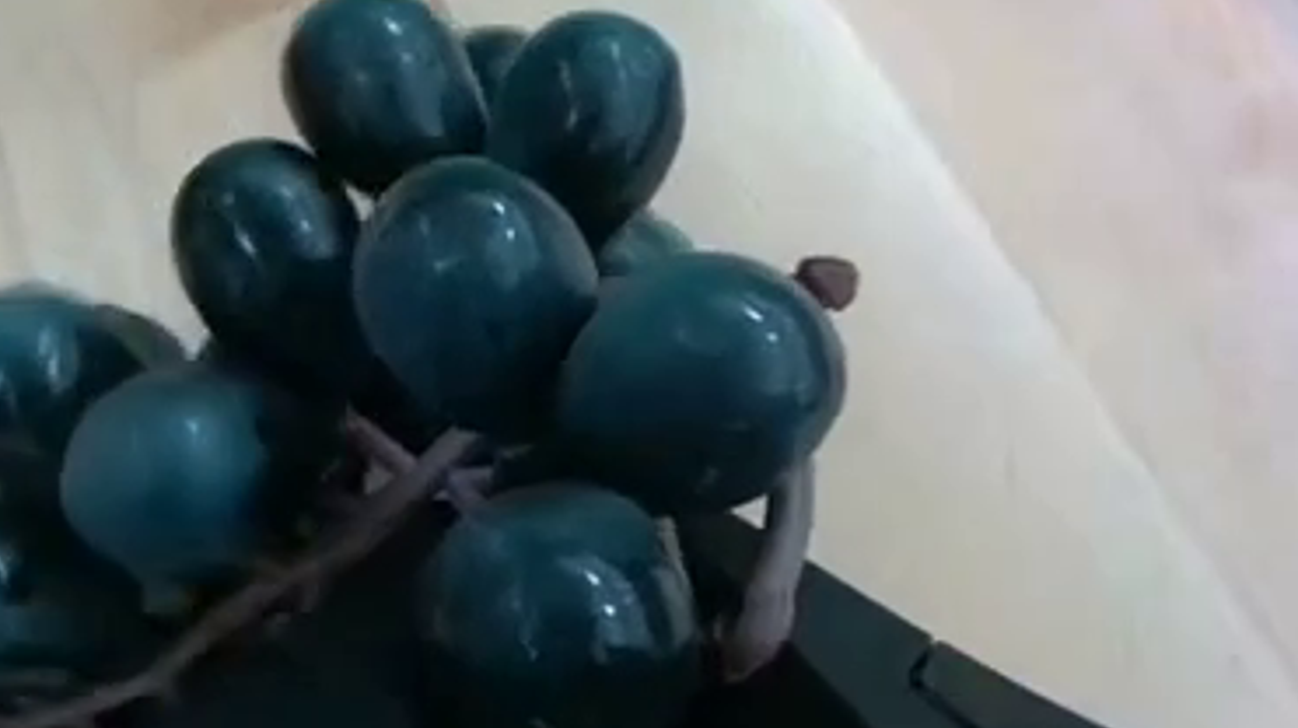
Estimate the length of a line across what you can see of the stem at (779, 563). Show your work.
Real size ≈ 1.6 cm
Opposite edges: (743, 677), (811, 464)
Size in pixels = √((811 - 743)² + (677 - 464)²) = 224 px
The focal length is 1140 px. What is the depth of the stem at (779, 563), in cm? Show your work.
Distance = focal length · real size / size in pixels = 1140 · 1.6 / 224 = 8.1 cm
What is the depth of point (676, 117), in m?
0.103
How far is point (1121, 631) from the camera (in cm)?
12.7
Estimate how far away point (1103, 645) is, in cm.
12.7
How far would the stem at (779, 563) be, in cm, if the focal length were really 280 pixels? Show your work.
Distance = focal length · real size / size in pixels = 280 · 1.6 / 224 = 2.0 cm
